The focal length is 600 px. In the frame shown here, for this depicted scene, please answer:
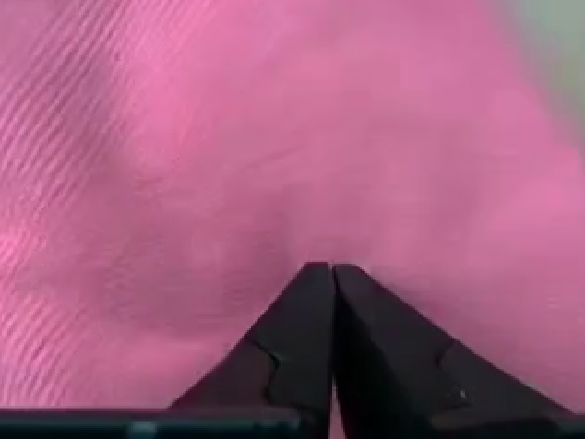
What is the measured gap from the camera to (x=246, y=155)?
0.409 ft

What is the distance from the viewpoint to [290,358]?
0.070m

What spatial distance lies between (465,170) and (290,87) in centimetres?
4.3

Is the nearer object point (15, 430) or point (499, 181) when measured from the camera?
point (15, 430)

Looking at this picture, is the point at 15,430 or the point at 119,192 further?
the point at 119,192

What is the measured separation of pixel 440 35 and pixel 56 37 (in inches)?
3.20

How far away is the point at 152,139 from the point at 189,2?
0.030m

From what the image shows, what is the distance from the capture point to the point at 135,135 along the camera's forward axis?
121mm

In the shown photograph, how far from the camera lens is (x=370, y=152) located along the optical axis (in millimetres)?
128

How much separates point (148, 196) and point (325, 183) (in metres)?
0.037

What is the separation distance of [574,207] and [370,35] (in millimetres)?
61

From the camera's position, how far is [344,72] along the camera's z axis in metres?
0.127

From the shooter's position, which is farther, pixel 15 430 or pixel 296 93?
pixel 296 93

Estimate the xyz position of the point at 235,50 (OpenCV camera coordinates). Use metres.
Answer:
(-0.012, -0.036, 0.124)

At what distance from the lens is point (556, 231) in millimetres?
135

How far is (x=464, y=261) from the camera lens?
13.1 cm

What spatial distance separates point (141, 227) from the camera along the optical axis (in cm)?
12.3

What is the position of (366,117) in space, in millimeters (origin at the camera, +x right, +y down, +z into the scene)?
(16, -22, 128)

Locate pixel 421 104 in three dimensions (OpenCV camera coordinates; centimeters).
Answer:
(2.8, -2.5, 13.0)

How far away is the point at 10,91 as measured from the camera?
0.116 m

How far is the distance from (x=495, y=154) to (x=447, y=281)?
0.100 ft
